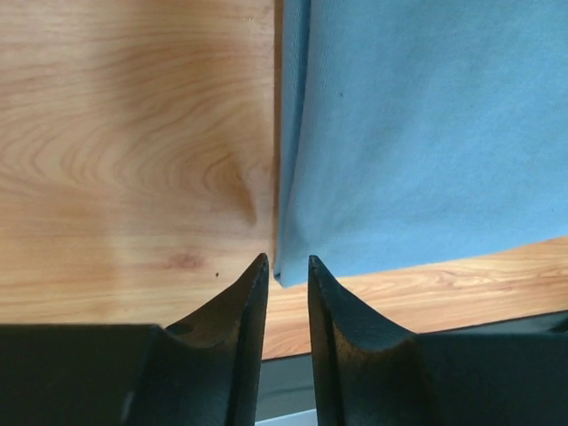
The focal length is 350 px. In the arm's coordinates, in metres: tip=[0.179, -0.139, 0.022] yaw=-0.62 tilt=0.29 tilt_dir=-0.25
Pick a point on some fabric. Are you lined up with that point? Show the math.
Fabric: at (424, 138)
Spot straight below the gripper: (279, 239)
Error right in the picture ≈ 0.061 m
Error up in the picture ≈ 0.044 m
Picture right, in the arm's axes = (cos(yaw), sin(yaw)) = (cos(-0.62), sin(-0.62)) = (0.814, -0.581)
Picture up, in the arm's axes = (-sin(yaw), cos(yaw)) = (0.581, 0.814)
Move = error right · picture right + error up · picture up = 0.061 · (0.814, -0.581) + 0.044 · (0.581, 0.814) = (0.075, 0.000) m
Goal = tip + move = (0.179, -0.139) + (0.075, 0.000) = (0.254, -0.139) m
Length of the move = √(0.075² + 0.000²) = 0.075 m
Lined up (within 0.02 m)? 0.075 ≥ 0.02, so no
